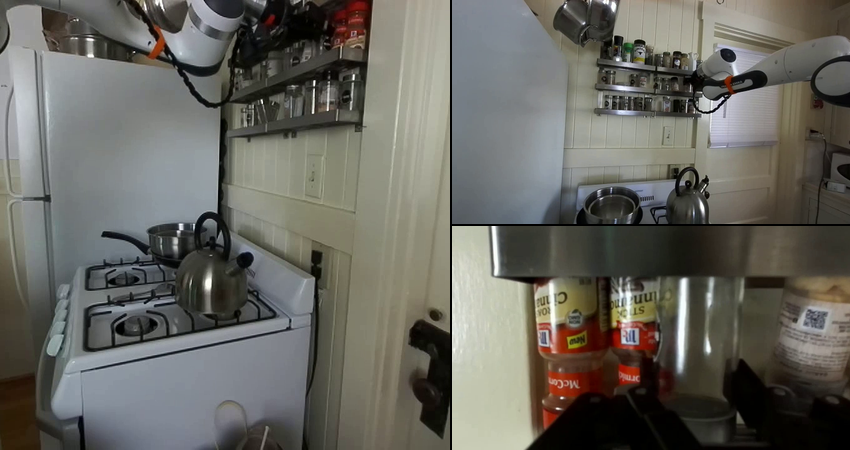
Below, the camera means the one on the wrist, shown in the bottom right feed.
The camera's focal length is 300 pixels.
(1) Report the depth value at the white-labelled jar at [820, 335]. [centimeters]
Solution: 16.2 cm.
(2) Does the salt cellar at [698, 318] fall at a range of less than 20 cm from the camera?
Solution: Yes.
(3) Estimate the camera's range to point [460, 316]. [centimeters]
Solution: 19.1 cm.
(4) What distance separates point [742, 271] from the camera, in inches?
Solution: 5.1 in.
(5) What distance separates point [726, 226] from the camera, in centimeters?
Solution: 12.5 cm.
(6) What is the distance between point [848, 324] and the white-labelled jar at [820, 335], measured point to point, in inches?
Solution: 0.5 in.
